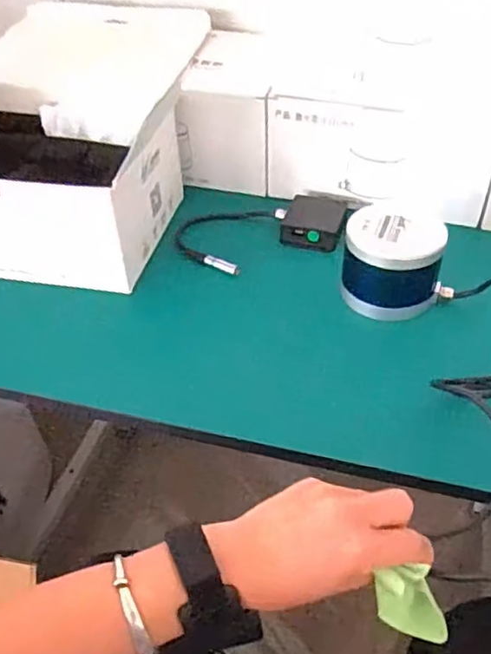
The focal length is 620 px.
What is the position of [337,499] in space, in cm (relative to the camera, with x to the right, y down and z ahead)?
(5.4, 10.2, 35.4)

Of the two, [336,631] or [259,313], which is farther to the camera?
[336,631]

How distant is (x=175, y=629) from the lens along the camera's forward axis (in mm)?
339

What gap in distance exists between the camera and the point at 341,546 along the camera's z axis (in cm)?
33.9

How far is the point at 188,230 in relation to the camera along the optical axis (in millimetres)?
736

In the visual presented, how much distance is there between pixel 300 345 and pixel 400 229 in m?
0.181

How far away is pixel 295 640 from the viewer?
3.624ft

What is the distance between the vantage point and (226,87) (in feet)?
2.468

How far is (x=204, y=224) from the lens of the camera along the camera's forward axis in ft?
2.443

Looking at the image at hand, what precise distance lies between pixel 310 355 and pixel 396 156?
251 mm

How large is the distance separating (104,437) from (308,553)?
1.022 metres

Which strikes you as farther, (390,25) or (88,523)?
(88,523)

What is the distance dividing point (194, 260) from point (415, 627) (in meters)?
0.473

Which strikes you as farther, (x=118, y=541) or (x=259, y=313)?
(x=118, y=541)

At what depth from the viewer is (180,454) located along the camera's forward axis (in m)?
1.388

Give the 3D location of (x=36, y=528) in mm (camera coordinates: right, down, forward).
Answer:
(-394, 383, 1152)

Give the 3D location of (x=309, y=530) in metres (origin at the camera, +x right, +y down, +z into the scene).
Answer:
(0.037, 0.119, 0.349)

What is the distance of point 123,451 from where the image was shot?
1.330 meters

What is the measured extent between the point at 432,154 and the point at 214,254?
276mm

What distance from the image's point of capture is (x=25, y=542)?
1131mm

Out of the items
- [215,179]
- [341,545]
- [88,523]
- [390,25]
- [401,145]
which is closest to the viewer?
[341,545]

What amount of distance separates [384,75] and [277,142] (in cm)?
14.8

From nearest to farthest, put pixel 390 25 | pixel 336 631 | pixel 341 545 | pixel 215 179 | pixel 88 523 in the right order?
pixel 341 545 → pixel 390 25 → pixel 215 179 → pixel 336 631 → pixel 88 523
